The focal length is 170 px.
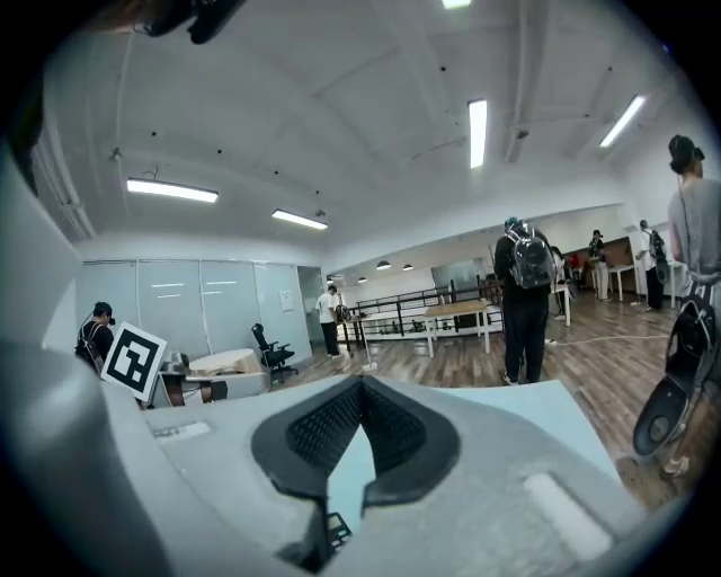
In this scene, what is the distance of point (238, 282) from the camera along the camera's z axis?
2913 mm

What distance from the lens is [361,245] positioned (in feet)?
14.760

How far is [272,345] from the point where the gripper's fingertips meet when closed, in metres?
3.427

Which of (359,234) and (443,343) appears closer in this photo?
(443,343)

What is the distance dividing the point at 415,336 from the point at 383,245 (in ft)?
7.783

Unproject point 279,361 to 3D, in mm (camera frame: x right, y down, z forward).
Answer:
(-1501, 1271, 2769)

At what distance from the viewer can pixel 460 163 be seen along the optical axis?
2923 millimetres

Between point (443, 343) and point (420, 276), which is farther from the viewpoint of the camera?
point (420, 276)

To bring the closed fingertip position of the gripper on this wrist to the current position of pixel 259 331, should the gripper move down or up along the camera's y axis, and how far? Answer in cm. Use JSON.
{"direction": "down", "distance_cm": 66.3}

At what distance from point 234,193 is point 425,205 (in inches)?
159.16

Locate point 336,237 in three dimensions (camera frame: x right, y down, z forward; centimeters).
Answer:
(-79.2, -160.3, 488.3)

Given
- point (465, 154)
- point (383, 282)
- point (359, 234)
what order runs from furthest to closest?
point (383, 282) > point (359, 234) > point (465, 154)

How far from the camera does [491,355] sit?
2055mm

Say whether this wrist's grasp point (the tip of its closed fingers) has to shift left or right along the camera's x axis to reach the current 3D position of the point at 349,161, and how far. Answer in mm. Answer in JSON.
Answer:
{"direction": "left", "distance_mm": 240}

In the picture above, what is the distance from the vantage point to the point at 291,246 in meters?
4.106

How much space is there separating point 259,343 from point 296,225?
3.153 metres

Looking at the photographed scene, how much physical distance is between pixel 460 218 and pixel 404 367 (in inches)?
126.88

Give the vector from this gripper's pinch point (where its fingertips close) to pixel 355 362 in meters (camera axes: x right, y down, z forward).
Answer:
(-0.138, 1.334, 3.047)

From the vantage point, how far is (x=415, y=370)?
2317 millimetres

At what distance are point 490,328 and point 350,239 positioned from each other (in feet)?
13.415

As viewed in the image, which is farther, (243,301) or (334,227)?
(334,227)

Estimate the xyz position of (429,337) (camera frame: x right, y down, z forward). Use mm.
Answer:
(1093, 760, 2618)

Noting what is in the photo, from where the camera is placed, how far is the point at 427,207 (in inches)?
139.70

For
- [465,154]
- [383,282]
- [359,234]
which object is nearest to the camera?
[465,154]

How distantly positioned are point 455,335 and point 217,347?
4.658m

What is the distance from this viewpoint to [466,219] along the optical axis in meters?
3.145

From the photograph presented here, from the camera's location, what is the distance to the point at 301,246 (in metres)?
4.377
